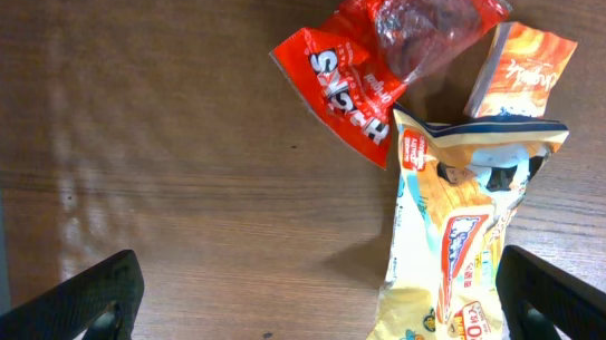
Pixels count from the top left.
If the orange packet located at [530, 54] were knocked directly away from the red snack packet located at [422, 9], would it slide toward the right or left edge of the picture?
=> right
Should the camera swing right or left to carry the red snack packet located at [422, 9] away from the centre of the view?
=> left
